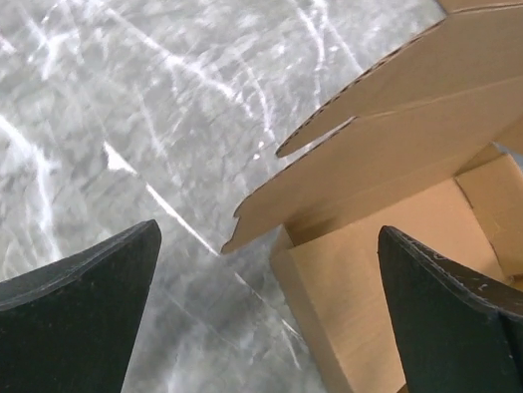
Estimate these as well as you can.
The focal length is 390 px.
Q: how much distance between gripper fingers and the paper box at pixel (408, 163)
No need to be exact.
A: I'd put it at 0.11m.
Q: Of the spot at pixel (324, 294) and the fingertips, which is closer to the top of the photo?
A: The fingertips are closer to the top edge than the spot at pixel (324, 294).
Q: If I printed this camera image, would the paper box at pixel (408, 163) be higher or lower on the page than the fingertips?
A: In the camera image, the paper box at pixel (408, 163) appears higher than the fingertips.
